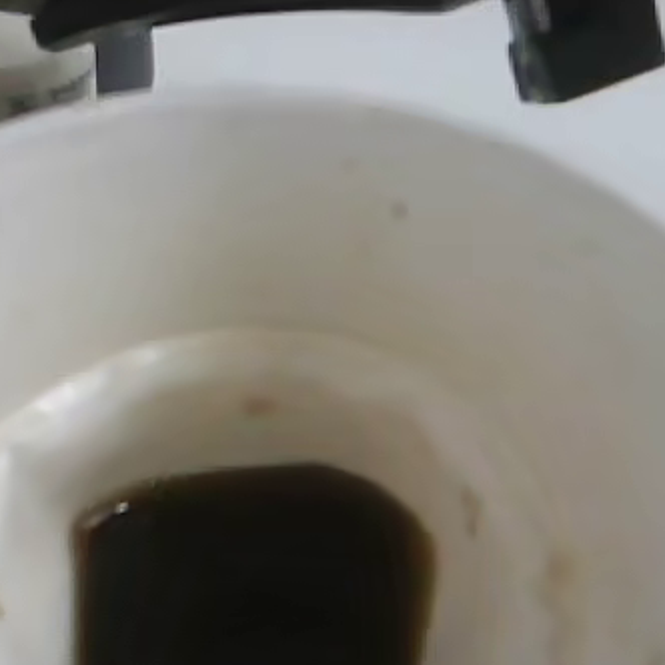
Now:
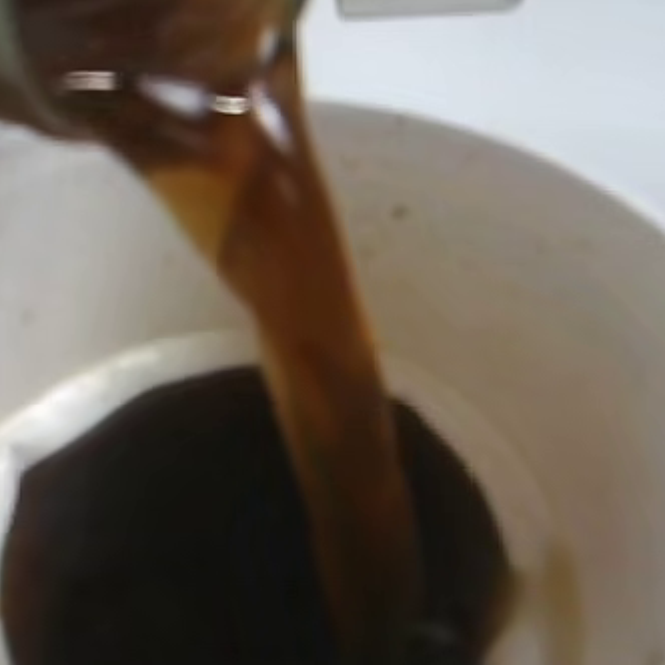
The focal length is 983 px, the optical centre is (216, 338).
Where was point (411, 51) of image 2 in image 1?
out of view
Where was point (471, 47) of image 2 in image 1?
out of view
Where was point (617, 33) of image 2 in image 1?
out of view
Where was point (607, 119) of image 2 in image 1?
out of view
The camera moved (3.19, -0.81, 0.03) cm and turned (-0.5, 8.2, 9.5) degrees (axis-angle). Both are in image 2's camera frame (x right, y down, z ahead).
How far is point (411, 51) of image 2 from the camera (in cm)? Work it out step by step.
In image 1: out of view, so can't triangulate
Estimated depth: about 47.6 cm
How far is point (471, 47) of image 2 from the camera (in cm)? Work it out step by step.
In image 1: out of view, so can't triangulate
Estimated depth: about 48.0 cm
